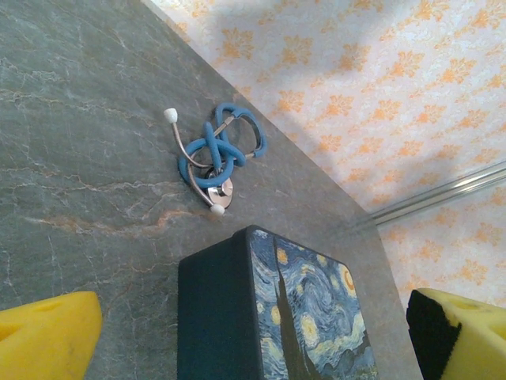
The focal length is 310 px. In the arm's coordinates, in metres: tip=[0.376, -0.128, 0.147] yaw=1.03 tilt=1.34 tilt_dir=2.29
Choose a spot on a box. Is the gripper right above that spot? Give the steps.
Box: at (269, 317)
Spot straight below the gripper: (47, 370)
Gap right in the picture ≈ 0.086 m
Gap up in the picture ≈ 0.034 m
Picture right, in the arm's axes = (cos(yaw), sin(yaw)) = (cos(1.03), sin(1.03)) = (0.515, 0.857)
Picture up, in the arm's axes = (-sin(yaw), cos(yaw)) = (-0.857, 0.515)
Move = gap right × picture right + gap up × picture up = 0.086 × (0.515, 0.857) + 0.034 × (-0.857, 0.515) = (0.015, 0.091) m
Target = tip + move = (0.376, -0.128) + (0.015, 0.091) = (0.391, -0.037) m
Distance to move = √(0.015² + 0.091²) = 0.092 m
Lined up (within 0.02 m)? 0.092 ≥ 0.02, so no
